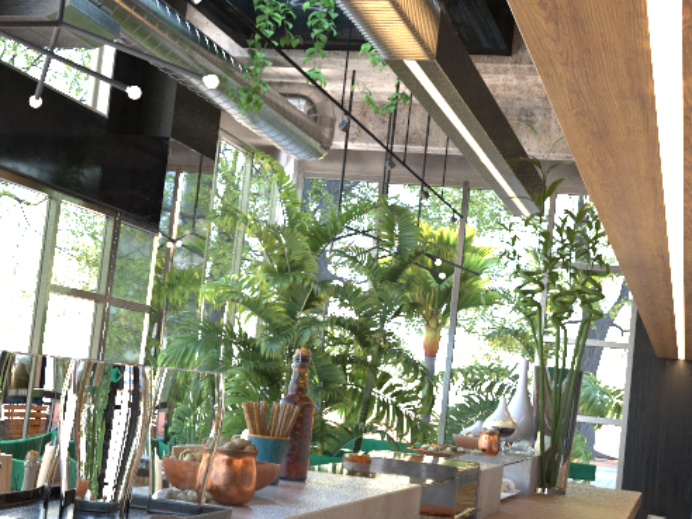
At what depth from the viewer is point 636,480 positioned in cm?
1287

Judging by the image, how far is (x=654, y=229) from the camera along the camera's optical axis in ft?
13.6

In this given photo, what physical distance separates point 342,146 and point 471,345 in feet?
8.53

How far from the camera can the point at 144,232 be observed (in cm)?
1026

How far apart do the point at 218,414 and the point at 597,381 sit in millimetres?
12004

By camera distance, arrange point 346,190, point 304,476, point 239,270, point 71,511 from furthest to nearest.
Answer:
point 346,190
point 239,270
point 304,476
point 71,511

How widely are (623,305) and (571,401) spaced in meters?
8.48

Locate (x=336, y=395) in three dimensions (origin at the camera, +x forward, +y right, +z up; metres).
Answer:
(9.97, -0.07, -1.09)

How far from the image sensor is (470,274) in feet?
45.3

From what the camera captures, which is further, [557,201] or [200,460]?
[557,201]

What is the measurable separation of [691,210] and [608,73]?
59.3 inches

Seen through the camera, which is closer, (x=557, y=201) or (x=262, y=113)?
(x=262, y=113)

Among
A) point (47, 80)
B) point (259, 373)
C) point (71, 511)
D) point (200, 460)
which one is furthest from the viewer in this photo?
point (259, 373)

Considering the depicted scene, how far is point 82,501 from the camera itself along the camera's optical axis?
4.75ft

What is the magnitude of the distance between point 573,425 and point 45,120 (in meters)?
5.16

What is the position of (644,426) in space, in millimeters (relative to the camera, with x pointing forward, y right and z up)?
(12913, 3093, -1732)

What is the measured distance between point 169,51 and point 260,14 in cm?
119

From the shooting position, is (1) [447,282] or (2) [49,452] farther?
(1) [447,282]

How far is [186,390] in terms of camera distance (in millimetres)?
1686

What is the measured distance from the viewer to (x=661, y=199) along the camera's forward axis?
3555 mm

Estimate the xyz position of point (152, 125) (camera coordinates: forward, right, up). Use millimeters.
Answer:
(10349, -1605, 1106)

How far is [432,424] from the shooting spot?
13.7 m

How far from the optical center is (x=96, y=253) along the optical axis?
10135 mm
